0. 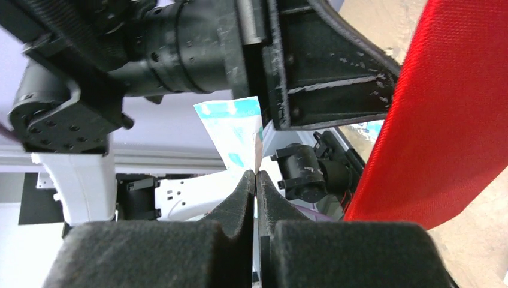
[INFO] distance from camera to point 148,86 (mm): 174
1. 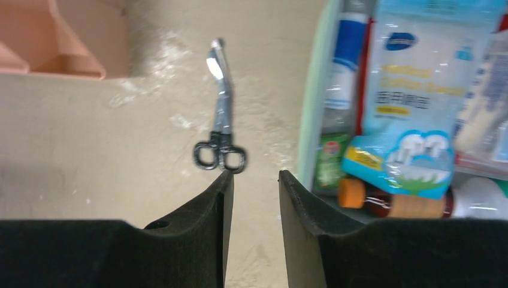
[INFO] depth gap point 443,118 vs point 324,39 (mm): 34
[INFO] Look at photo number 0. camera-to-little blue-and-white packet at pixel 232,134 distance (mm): 132
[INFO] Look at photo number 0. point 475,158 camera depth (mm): 139
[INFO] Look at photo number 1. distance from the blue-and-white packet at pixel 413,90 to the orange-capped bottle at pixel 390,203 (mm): 103
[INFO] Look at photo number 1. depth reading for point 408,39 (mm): 212
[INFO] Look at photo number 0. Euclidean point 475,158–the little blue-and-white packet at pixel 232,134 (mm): 131
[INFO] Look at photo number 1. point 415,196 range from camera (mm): 235
